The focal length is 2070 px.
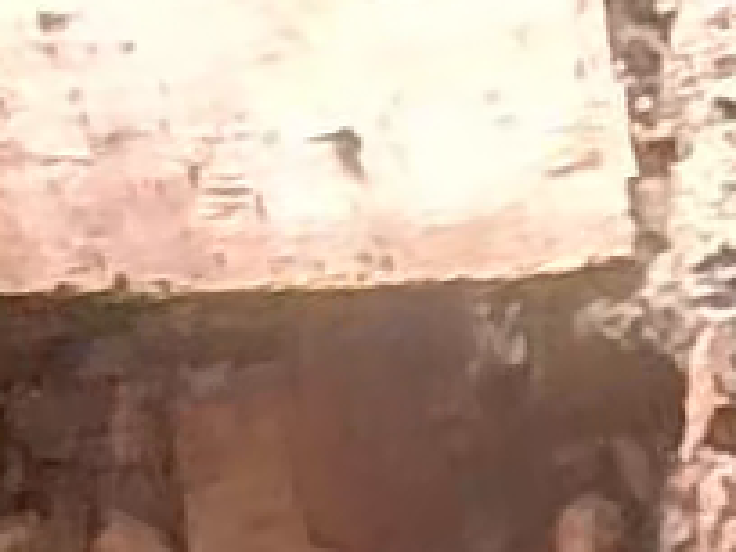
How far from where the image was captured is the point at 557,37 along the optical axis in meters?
1.494

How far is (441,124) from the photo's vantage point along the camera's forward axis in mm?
1474

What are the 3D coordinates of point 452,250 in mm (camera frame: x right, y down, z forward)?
(57, -17, 1417)

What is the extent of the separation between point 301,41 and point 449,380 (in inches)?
10.83

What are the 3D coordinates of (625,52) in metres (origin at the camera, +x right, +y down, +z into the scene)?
(0.187, -0.162, 1.526)

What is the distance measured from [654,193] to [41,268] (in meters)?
0.422

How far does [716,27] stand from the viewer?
1.480m

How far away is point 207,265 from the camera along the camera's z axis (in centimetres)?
143.6

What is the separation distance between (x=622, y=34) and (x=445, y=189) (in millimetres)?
197

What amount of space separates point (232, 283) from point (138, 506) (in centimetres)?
16.9

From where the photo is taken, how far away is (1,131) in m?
1.465

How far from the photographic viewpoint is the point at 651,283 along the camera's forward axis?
139.5 cm

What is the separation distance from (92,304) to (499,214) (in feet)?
0.945

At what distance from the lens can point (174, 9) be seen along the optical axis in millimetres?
1529

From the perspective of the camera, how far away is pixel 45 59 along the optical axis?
150.0 centimetres

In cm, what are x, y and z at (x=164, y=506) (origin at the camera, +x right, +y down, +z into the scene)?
(-14.2, 16.1, 143.4)

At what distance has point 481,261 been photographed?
1.424m

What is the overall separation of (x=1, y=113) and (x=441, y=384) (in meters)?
0.368

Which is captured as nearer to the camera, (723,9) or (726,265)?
(726,265)
